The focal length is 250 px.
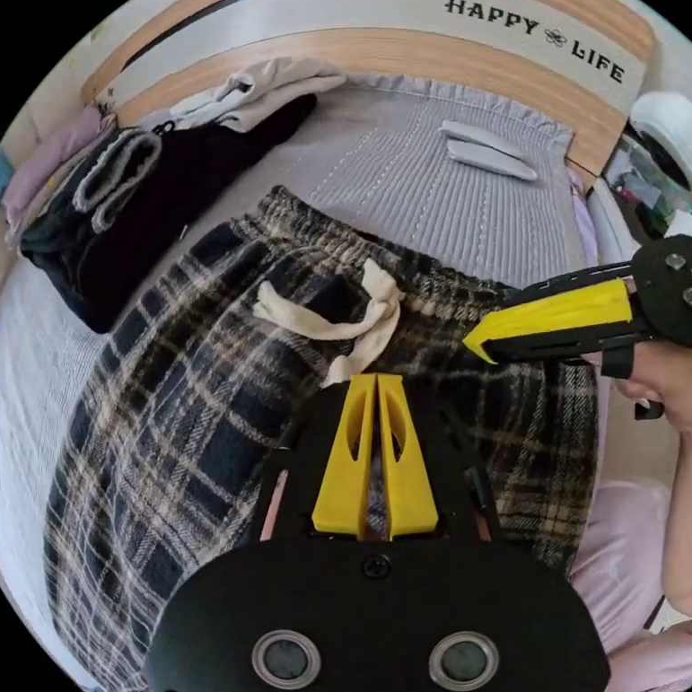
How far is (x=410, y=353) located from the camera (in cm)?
17.8

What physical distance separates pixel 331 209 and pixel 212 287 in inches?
6.36

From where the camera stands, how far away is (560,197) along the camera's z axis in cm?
27.3

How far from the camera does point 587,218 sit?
258 mm

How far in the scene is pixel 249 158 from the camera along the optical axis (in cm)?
33.5

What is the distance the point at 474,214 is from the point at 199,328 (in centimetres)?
31.9

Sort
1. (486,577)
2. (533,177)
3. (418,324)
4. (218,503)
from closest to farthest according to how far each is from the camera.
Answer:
(486,577), (218,503), (418,324), (533,177)

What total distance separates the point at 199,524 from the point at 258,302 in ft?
0.558

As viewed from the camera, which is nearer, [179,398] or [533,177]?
[179,398]

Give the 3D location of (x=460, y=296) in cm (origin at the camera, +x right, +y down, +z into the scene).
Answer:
(9.1, -4.1, 18.7)

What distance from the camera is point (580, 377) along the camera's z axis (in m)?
0.145

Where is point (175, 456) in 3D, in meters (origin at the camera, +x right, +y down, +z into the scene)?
(-0.129, 0.077, 0.154)

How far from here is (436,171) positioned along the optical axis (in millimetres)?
299

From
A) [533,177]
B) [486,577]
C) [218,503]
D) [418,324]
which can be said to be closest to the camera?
[486,577]

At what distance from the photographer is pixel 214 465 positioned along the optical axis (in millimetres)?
148

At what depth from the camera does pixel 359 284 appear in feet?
0.647

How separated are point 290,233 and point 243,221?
0.057 m

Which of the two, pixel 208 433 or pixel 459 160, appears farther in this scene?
pixel 459 160

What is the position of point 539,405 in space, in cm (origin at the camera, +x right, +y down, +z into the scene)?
(14.0, 4.1, 14.5)

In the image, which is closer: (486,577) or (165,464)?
(486,577)

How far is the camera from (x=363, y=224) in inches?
10.24

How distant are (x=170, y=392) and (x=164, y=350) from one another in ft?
0.152

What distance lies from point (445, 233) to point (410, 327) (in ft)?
0.448
